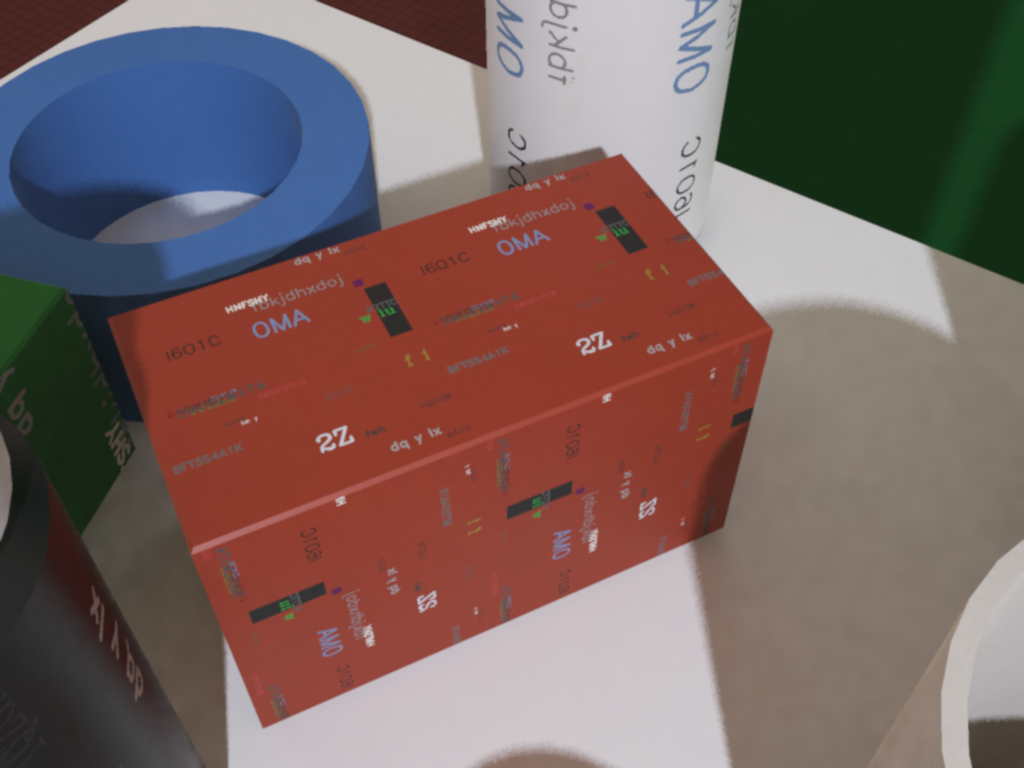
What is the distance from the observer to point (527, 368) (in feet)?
0.72

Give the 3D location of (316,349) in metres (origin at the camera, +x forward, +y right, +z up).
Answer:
(0.222, -0.038, 0.007)

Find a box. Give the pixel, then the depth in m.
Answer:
(444, 424), 0.210 m

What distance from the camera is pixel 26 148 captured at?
30.9 centimetres

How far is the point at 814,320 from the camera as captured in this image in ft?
1.07

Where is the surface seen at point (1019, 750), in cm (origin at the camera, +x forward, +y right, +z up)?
(21.3, 9.4, -6.8)

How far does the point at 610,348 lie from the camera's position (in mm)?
222

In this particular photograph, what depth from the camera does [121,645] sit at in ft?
0.56

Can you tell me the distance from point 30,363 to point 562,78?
0.461ft

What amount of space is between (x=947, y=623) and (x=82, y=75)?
270 mm

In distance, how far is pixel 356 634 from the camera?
23.7 cm

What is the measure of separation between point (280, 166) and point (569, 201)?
0.423 feet

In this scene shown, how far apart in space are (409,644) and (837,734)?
9.5 cm

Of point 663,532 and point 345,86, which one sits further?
point 345,86

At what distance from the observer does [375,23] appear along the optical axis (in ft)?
6.87

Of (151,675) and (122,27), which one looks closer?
(151,675)

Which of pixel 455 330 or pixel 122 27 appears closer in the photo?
pixel 455 330

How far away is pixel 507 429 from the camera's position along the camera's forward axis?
21.0cm
